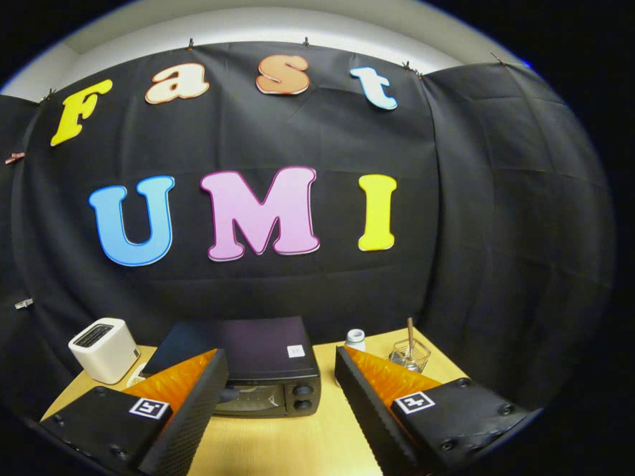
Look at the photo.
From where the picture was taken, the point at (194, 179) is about 62 cm away.
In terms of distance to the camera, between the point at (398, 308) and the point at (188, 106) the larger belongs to the point at (398, 308).
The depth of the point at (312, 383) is 33 cm.
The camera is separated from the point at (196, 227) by 64 cm.
